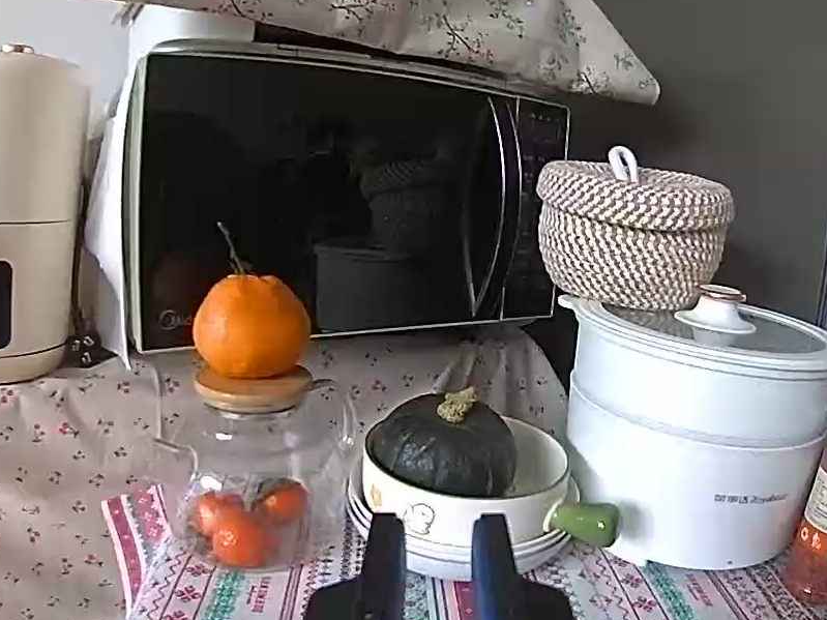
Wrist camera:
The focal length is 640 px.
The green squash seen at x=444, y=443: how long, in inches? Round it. 4 inches
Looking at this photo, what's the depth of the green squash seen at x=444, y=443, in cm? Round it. 42 centimeters
